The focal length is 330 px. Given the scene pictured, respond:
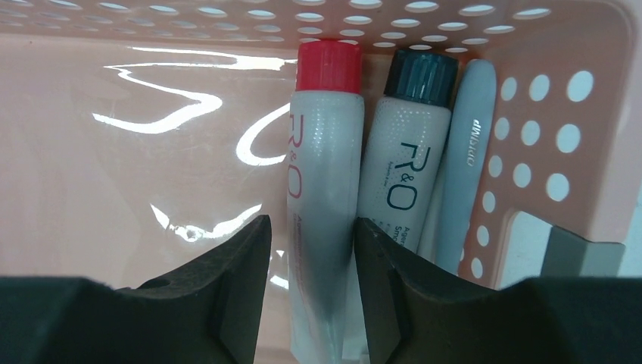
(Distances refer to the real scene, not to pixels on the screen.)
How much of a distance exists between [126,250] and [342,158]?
0.428 feet

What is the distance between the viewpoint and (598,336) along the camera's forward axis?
0.099 ft

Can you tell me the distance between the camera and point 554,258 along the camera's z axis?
97mm

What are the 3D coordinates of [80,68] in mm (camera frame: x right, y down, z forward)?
(-111, -52, 151)

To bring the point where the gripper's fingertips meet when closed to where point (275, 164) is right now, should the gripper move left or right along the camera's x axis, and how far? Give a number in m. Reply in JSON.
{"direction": "left", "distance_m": 0.018}

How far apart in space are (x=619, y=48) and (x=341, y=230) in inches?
3.96

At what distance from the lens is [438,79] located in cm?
12.6

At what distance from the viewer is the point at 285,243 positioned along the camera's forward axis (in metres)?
0.174

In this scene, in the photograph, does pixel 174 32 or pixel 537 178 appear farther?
pixel 174 32

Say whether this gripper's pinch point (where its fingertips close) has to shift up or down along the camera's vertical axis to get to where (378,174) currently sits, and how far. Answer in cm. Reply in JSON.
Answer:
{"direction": "up", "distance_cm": 2.1}

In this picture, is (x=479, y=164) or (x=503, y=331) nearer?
(x=503, y=331)

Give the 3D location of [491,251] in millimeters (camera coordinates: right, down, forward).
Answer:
(68, 27, 128)

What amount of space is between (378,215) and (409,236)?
18 millimetres

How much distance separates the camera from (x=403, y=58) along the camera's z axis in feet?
0.420

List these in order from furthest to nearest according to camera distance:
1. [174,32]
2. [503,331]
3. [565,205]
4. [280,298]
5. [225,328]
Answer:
1. [280,298]
2. [174,32]
3. [565,205]
4. [225,328]
5. [503,331]

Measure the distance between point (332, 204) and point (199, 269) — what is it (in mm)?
62

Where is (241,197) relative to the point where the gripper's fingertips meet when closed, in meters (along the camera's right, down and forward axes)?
(-0.036, -0.010, 0.018)

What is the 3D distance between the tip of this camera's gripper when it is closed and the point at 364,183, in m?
0.030

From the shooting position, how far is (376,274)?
96 mm

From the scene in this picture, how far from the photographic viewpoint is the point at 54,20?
12.3 centimetres

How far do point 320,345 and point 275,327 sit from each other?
0.148 feet

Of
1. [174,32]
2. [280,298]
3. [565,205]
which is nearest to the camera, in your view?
[565,205]

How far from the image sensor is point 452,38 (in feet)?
0.371

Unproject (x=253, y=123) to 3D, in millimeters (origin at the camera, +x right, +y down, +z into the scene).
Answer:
(-31, -28, 158)

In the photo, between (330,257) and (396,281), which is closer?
(396,281)

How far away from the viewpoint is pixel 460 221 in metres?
0.140
